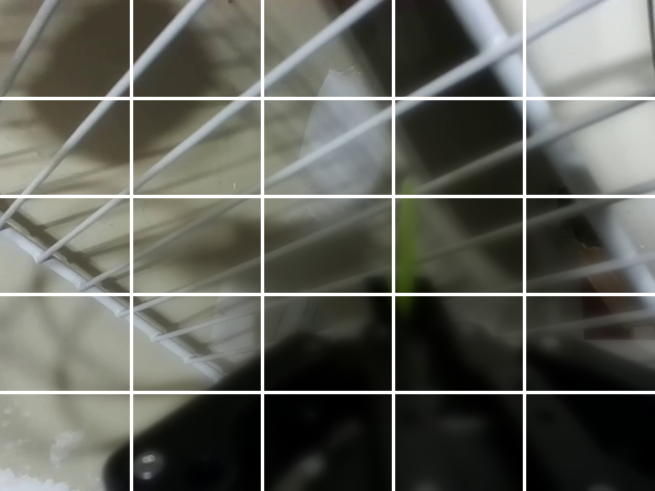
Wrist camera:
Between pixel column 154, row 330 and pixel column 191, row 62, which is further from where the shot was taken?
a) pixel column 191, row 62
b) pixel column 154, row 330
a) pixel column 191, row 62

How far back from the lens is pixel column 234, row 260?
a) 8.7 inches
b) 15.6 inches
b) 15.6 inches

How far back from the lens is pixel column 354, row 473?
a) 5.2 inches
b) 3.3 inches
b) 3.3 inches

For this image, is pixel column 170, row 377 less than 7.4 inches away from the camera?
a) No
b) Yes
a) No

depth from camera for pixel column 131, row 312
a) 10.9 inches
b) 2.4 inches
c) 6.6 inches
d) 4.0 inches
a) 10.9 inches

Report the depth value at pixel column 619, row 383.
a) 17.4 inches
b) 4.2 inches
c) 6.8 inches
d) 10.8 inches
b) 4.2 inches

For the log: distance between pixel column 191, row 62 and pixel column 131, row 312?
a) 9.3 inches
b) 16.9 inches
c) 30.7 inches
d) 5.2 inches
a) 9.3 inches

